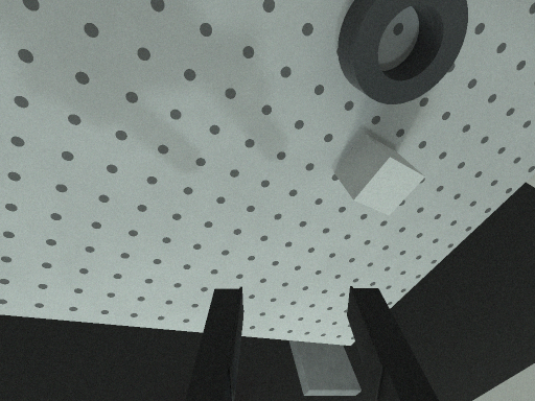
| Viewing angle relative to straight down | 38 deg |
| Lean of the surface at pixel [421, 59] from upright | 0 deg |
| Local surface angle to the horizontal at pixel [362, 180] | 89 deg |
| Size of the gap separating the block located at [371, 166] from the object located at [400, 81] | 0.024 m |
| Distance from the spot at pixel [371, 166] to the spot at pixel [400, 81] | 0.045 m |
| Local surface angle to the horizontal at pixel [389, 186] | 0 deg |
